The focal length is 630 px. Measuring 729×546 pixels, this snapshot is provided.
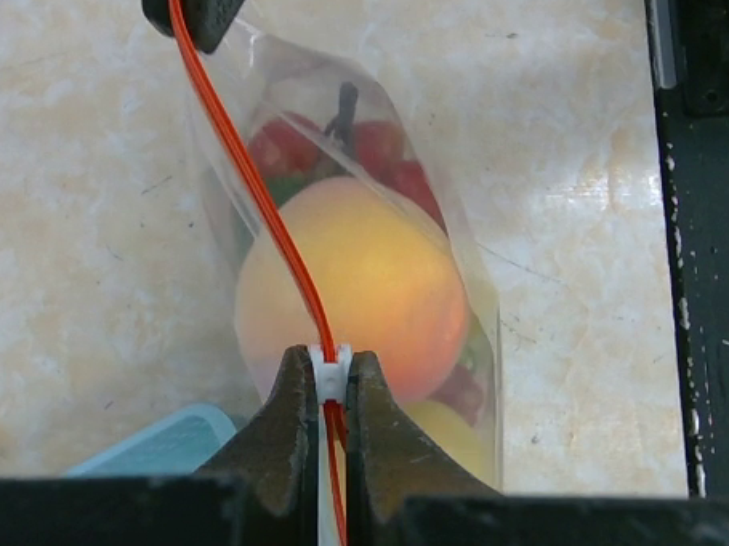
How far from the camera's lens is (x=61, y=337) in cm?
41.8

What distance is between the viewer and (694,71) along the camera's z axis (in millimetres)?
398

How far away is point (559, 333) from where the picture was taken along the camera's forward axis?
389mm

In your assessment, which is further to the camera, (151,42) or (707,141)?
(151,42)

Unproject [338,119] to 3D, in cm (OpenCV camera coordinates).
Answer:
(-1.8, -10.4, 42.6)

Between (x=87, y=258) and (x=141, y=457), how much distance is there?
0.504 ft

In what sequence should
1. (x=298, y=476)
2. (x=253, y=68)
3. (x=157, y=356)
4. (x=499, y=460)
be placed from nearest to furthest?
(x=298, y=476) < (x=499, y=460) < (x=157, y=356) < (x=253, y=68)

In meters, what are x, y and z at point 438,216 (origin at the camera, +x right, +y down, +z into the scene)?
(0.047, -0.036, 0.408)

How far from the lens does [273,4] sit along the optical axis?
0.44 m

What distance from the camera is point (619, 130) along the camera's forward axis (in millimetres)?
406

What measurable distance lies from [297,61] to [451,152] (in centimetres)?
12.5

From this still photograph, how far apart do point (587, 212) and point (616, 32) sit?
0.12 m

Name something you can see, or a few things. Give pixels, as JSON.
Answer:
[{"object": "peach", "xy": [351, 287]}, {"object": "zipper", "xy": [244, 168]}]

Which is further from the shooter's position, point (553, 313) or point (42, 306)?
point (42, 306)

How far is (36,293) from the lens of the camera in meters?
0.42

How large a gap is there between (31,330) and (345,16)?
308mm

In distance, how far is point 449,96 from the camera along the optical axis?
0.42m

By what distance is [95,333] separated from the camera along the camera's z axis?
0.42m
